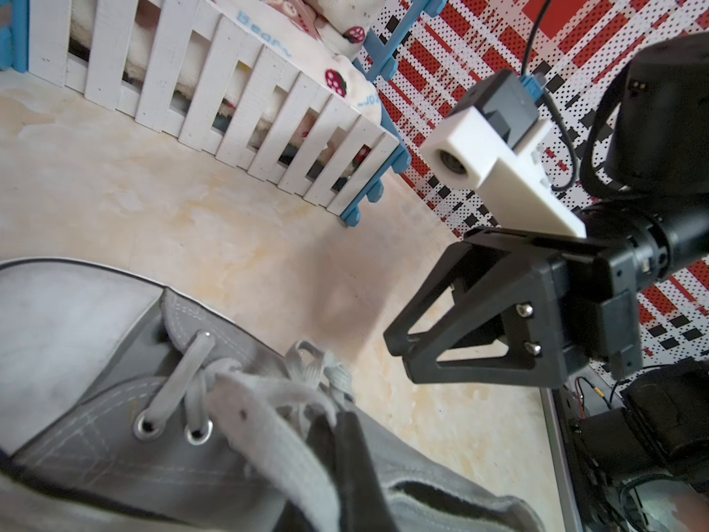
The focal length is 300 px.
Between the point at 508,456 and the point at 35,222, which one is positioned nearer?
the point at 35,222

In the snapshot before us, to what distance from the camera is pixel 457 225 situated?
0.66 meters

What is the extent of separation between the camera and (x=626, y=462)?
0.35 m

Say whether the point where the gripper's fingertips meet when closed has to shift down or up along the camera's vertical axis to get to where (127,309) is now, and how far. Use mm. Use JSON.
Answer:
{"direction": "up", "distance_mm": 33}

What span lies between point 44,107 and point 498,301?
0.967ft

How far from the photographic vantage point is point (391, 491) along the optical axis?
131 millimetres

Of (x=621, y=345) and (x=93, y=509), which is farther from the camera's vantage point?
(x=621, y=345)

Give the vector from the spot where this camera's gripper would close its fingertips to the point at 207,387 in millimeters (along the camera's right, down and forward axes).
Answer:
(-47, -7, 11)

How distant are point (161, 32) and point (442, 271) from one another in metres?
0.24

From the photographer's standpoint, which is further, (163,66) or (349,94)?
(349,94)

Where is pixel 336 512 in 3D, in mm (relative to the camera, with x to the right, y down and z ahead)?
(-4, 47, 61)

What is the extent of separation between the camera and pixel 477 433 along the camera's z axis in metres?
0.28

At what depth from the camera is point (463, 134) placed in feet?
0.48

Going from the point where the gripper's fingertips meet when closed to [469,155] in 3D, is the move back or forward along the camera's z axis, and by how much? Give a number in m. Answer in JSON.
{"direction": "forward", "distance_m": 0.054}

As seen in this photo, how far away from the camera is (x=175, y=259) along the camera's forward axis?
0.590 feet

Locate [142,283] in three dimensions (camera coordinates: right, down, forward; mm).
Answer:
(-92, 7, 123)

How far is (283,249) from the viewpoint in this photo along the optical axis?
0.825 feet

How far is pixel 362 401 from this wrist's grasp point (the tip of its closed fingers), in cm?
12.7

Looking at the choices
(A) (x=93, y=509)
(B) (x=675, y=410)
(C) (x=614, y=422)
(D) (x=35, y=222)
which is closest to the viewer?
(A) (x=93, y=509)

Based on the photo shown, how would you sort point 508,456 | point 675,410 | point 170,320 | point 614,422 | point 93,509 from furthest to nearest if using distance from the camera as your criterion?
point 614,422 > point 675,410 > point 508,456 > point 170,320 > point 93,509

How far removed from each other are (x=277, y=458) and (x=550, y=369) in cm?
15.1

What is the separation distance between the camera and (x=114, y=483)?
0.08 m

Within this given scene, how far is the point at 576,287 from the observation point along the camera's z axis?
157 mm

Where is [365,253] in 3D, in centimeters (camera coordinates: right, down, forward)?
(1.1, -1.3, 33.6)

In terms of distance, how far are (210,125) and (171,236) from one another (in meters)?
0.10

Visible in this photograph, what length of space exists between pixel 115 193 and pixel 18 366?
0.13 m

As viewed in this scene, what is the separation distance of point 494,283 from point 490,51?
54.7 centimetres
